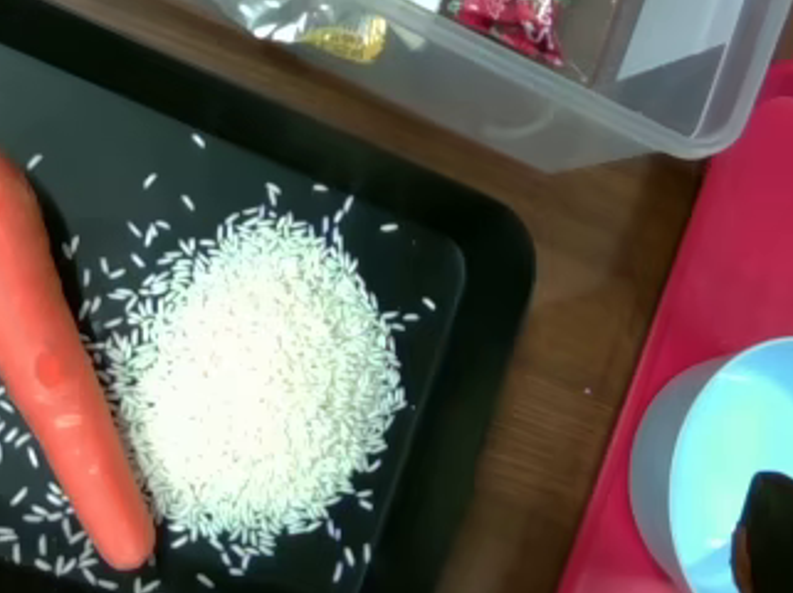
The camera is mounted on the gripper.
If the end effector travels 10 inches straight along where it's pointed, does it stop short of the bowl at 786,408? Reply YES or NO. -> NO
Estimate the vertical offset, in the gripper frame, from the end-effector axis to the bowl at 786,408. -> 5.9 inches down
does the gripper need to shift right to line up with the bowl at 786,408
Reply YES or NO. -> YES
